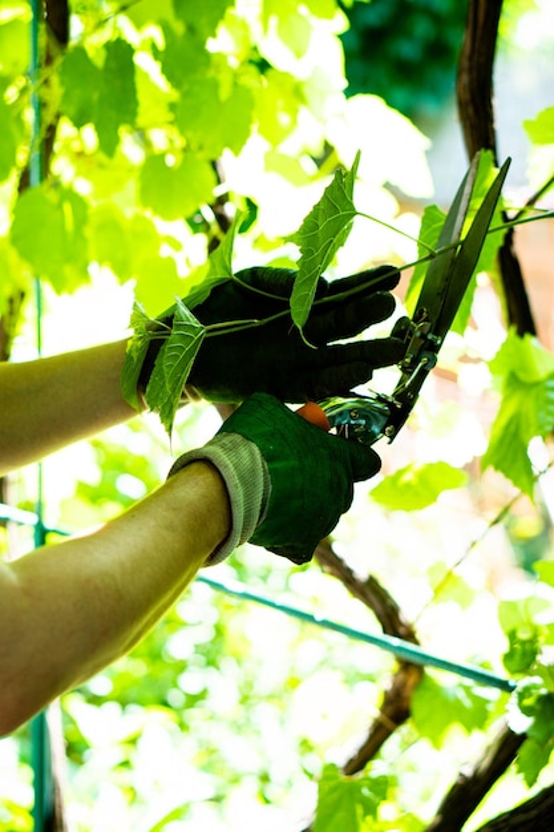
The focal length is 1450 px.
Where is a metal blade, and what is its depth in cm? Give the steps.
Location: (469, 254)
Opposite edges: (437, 335), (508, 158)
Span in the image = sqrt((508 - 437)^2 + (335 - 158)^2) = 191 px
Actual span: about 13.7 cm
Depth = focal length * actual span / span in the image = 1450 * 13.7 / 191 = 104.0 cm
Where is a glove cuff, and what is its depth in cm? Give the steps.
Location: (237, 484)
Opposite edges: (226, 433), (245, 542)
Span in the image = sqrt((245 - 226)^2 + (542 - 433)^2) = 111 px
Actual span: about 7.6 cm
Depth = focal length * actual span / span in the image = 1450 * 7.6 / 111 = 99.3 cm
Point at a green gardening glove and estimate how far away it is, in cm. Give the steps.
Location: (282, 338)
Opposite edges: (144, 364), (393, 309)
Span in the image = sqrt((393 - 144)^2 + (364 - 309)^2) = 255 px
Actual span: about 20.4 cm
Depth = focal length * actual span / span in the image = 1450 * 20.4 / 255 = 116.0 cm
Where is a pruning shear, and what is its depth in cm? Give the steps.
Location: (423, 322)
Opposite edges: (359, 441), (508, 160)
Span in the image = sqrt((508 - 359)^2 + (441 - 160)^2) = 318 px
Actual span: about 23.7 cm
Depth = focal length * actual span / span in the image = 1450 * 23.7 / 318 = 108.1 cm
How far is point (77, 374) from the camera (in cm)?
124.9
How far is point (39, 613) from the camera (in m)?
0.913
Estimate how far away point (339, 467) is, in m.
1.050
